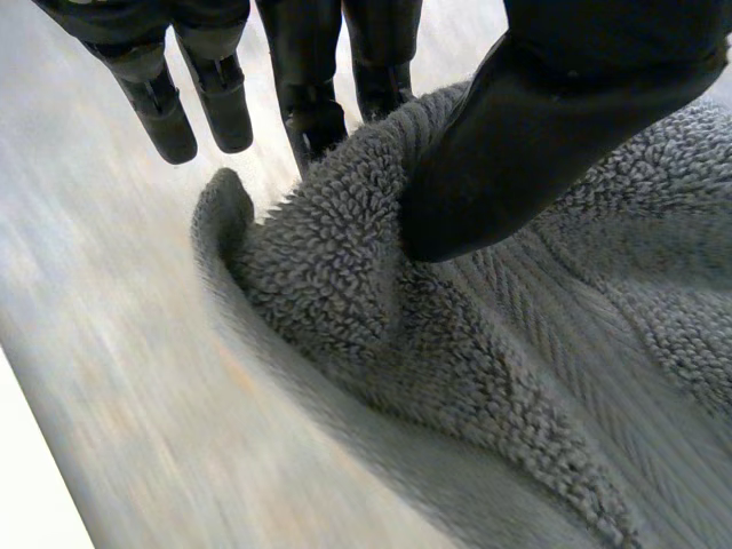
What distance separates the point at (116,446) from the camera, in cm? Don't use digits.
forty-nine centimetres
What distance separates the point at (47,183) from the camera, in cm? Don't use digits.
fifty-six centimetres
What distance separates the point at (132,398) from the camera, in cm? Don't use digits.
fifty centimetres
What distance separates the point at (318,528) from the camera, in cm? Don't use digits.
forty-seven centimetres
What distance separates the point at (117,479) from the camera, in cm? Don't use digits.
forty-eight centimetres
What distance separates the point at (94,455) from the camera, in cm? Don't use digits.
forty-nine centimetres
